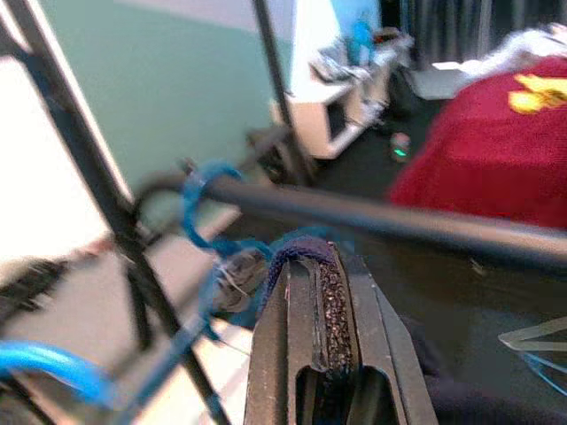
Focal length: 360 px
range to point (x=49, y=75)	10.1 inches.
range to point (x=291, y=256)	3.6 inches.
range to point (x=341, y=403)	2.7 inches.
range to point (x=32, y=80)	9.9 inches.
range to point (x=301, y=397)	2.6 inches.
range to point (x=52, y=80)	10.2 inches.
